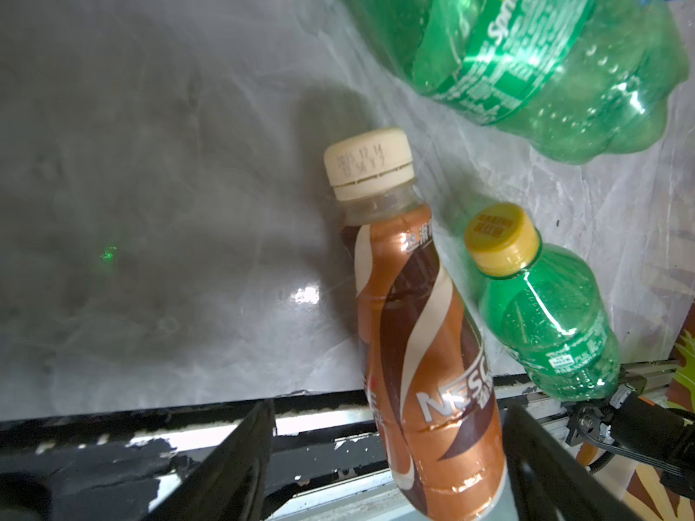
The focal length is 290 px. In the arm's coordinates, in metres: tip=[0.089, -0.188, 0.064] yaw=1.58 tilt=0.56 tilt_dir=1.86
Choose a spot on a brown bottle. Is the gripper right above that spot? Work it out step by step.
Brown bottle: pixel (422, 338)
Going straight down, the gripper lands at: (354, 384)
Error right in the image ≈ 0.017 m
Error up in the image ≈ 0.023 m
Image right, in the arm's axes = (cos(yaw), sin(yaw)) = (cos(1.58), sin(1.58)) = (-0.009, 1.000)
Image up, in the arm's axes = (-sin(yaw), cos(yaw)) = (-1.000, -0.009)
Move = error right × image right + error up × image up = 0.017 × (-0.009, 1.000) + 0.023 × (-1.000, -0.009) = (-0.023, 0.017) m
Target = tip + move = (0.089, -0.188) + (-0.023, 0.017) = (0.066, -0.171) m
Distance to move = √((-0.023)² + 0.017²) = 0.029 m
Lined up (within 0.02 m)? 0.029 ≥ 0.02, so no
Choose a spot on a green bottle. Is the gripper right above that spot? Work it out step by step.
Green bottle: pixel (544, 315)
Going straight down, the gripper lands at: (354, 384)
Error right in the image ≈ 0.099 m
Error up in the image ≈ 0.005 m
Image right, in the arm's axes = (cos(yaw), sin(yaw)) = (cos(1.58), sin(1.58)) = (-0.009, 1.000)
Image up, in the arm's axes = (-sin(yaw), cos(yaw)) = (-1.000, -0.009)
Move = error right × image right + error up × image up = 0.099 × (-0.009, 1.000) + 0.005 × (-1.000, -0.009) = (-0.006, 0.099) m
Target = tip + move = (0.089, -0.188) + (-0.006, 0.099) = (0.083, -0.089) m
Distance to move = √((-0.006)² + 0.099²) = 0.099 m
Lined up (within 0.02 m)? 0.099 ≥ 0.02, so no
